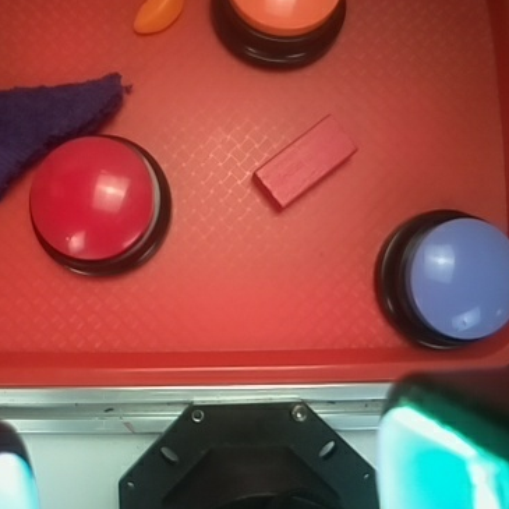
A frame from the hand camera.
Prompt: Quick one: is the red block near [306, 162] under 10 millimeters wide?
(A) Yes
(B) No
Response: (B) No

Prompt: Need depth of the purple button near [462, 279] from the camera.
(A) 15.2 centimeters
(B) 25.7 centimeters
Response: (B) 25.7 centimeters

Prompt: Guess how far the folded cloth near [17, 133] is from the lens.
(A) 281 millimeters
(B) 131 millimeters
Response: (A) 281 millimeters

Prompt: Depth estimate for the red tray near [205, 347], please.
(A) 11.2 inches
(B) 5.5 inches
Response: (A) 11.2 inches

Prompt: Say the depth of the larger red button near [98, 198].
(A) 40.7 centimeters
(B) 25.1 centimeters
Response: (B) 25.1 centimeters

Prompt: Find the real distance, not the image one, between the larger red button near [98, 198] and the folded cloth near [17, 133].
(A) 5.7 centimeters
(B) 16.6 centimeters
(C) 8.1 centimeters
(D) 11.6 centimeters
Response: (C) 8.1 centimeters

